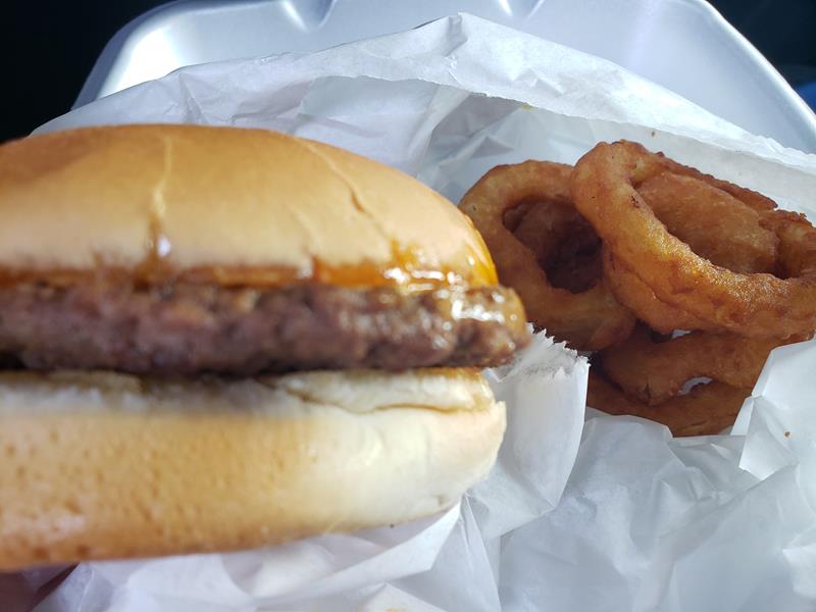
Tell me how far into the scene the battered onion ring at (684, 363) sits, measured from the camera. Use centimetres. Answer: About 39.2 centimetres from the camera.
